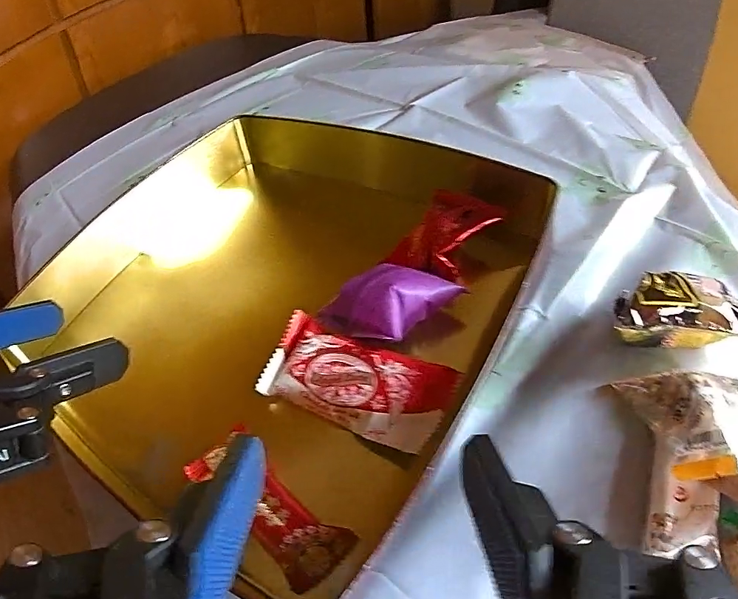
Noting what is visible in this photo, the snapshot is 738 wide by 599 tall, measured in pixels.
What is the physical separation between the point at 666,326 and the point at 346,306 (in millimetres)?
170

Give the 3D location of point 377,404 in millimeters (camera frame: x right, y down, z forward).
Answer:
(4, 47, 200)

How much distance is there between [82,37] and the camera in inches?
25.04

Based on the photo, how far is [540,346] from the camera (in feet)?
0.800

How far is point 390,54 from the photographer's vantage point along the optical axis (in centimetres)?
58.6

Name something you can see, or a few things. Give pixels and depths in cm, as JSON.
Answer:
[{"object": "gold tin box", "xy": [188, 279], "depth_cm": 29.8}, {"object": "dark gold packet", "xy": [688, 310], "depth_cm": 20.0}, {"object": "purple packet", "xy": [389, 300], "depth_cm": 21.7}, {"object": "pale bag", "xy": [695, 436], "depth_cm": 14.6}, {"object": "red packet", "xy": [288, 529], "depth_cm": 16.5}, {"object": "red-and-white packet", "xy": [354, 380], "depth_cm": 20.7}]

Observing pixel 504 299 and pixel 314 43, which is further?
pixel 314 43

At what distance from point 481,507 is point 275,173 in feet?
1.130

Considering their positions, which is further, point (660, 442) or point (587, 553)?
point (660, 442)

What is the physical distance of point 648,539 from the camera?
0.508ft

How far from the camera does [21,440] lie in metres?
0.101

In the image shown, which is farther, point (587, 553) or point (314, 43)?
point (314, 43)

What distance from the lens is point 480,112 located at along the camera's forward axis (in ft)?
1.402

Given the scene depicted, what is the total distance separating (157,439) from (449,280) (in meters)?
0.186

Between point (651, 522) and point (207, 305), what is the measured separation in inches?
11.03

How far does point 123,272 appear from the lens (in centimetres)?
31.2

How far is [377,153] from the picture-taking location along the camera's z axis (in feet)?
1.061

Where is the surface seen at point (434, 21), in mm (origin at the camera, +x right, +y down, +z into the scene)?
(212, -900, 1260)
